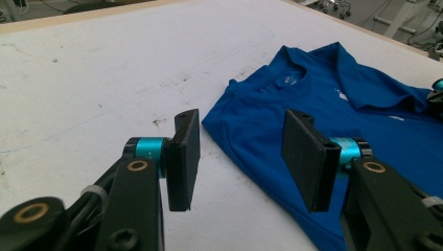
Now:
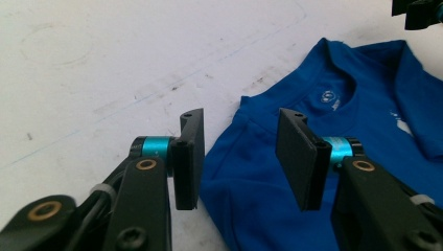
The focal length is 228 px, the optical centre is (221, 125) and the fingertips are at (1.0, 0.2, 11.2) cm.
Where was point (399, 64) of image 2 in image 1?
[337, 57]
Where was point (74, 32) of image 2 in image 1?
[115, 52]
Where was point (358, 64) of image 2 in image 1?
[311, 61]
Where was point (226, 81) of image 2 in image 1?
[218, 75]
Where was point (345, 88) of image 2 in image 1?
[300, 75]
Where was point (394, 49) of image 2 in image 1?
[333, 49]
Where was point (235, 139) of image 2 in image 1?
[227, 102]
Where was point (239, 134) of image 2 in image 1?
[229, 99]
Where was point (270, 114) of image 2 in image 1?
[248, 89]
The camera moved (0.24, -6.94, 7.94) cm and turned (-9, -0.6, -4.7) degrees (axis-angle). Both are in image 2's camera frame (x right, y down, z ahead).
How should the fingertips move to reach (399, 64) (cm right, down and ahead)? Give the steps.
In image 1: (337, 57)
Lens distortion: small
Corrected for the turn = (337, 57) rotated by (9, 0.6, 4.7) degrees = (354, 26)
Shift in x = 354 − 399 = -45 px
Pixels from centre = 354 − 221 = 133 px
Depth = (focal length × move right − pixels from centre × move ahead) / shift = (228 × 0.24 − 133 × 7.94) / (-45) = (54.72 − 1056.02) / (-45) = -1001.3 / (-45) = 22.3 cm
Right of the camera ≈ 17.6 cm
Down from the camera ≈ -6.1 cm
Offset = (right, down, depth) − fingertips = (17.6, -6.1, 22.3) − (1.0, 0.2, 11.2) = (16.6, -6.3, 11.1) cm
Between the fingers? no
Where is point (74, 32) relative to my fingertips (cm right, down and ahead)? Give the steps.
In image 1: (115, 52)
Lens distortion: small
Corrected for the turn = (115, 52) rotated by (9, 0.6, 4.7) degrees = (119, 1)
Shift in x = 119 − 74 = 45 px
Pixels from centre = 119 − 221 = -102 px
Depth = (focal length × move right − pixels from centre × move ahead) / shift = (228 × 0.24 − (-102) × 7.94) / 45 = (54.72 − (-809.88)) / 45 = 864.6 / 45 = 19.2 cm
Right of the camera = (x − centre x) × depth / focal length = (74 − 221) × 19.2 / 228 = -12.4 cm
Down from the camera = (y − centre y) × depth / focal length = (32 − 125) × 19.2 / 228 = -7.8 cm
Offset = (right, down, depth) − fingertips = (-12.4, -7.8, 19.2) − (1.0, 0.2, 11.2) = (-13.4, -8.0, 8.0) cm
Between the fingers? no
